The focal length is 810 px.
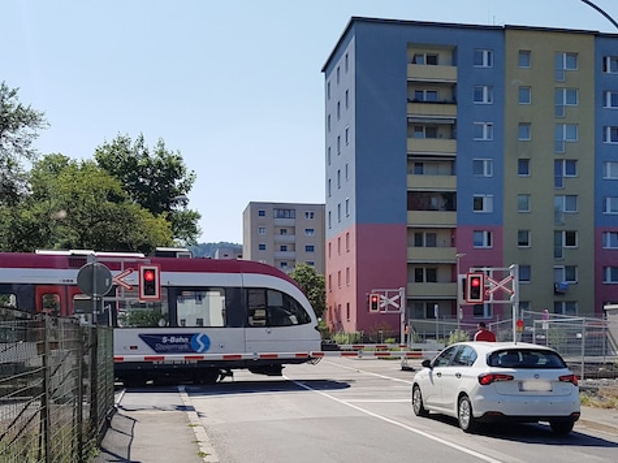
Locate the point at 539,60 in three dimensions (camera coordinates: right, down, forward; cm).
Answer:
(1667, -1240, 5890)

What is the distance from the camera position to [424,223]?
5744 centimetres

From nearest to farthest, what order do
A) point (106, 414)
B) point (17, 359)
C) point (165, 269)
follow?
point (17, 359) < point (106, 414) < point (165, 269)

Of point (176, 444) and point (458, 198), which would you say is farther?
point (458, 198)

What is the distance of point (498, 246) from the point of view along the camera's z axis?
191 feet

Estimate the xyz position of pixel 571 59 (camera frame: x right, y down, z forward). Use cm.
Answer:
(1926, -1264, 5970)

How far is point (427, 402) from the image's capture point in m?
15.2

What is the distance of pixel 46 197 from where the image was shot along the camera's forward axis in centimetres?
4224

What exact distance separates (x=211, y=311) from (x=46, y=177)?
24181mm

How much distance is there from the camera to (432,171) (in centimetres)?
5847

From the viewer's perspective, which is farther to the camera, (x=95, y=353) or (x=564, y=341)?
(x=564, y=341)

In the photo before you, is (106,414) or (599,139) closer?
(106,414)

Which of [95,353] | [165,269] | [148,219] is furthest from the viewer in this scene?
[148,219]

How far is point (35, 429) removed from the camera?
5827mm

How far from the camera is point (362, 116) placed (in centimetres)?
5614

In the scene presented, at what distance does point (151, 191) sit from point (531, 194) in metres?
31.0

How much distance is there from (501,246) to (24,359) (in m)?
55.0

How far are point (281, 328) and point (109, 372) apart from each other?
981 centimetres

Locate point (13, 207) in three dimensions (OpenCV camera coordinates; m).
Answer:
(-14.37, -1.17, 38.75)

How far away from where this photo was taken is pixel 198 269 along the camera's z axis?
2361 centimetres

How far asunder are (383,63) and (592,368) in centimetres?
3627

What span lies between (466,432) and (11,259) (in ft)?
45.5

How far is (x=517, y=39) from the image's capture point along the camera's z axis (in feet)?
193
